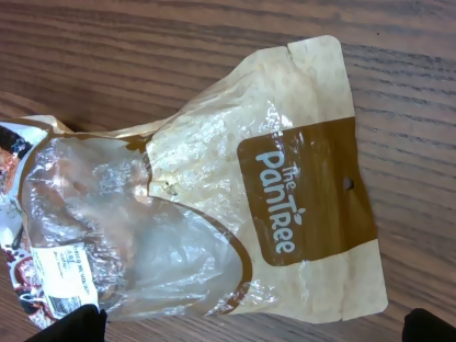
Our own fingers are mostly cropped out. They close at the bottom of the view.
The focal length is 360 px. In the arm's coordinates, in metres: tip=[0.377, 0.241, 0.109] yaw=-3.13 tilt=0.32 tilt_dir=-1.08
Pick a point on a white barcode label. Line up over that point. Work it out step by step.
White barcode label: pixel (60, 261)
Spot straight below the gripper: (290, 240)
Error right in the picture: about -0.130 m
Error up in the picture: about -0.018 m
Picture right, in the arm's axes = (cos(yaw), sin(yaw)) = (cos(-3.13), sin(-3.13)) = (-1.000, -0.012)
Picture up, in the arm's axes = (-sin(yaw), cos(yaw)) = (0.012, -1.000)
Move = error right * picture right + error up * picture up = -0.130 * (-1.000, -0.012) + (-0.018) * (0.012, -1.000) = (0.130, 0.020) m
Goal = tip + move = (0.377, 0.241) + (0.130, 0.020) = (0.507, 0.261) m
Length of the move = sqrt(0.130^2 + 0.020^2) = 0.132 m
Lined up before moving (within 0.02 m)? 0.132 >= 0.02, so no
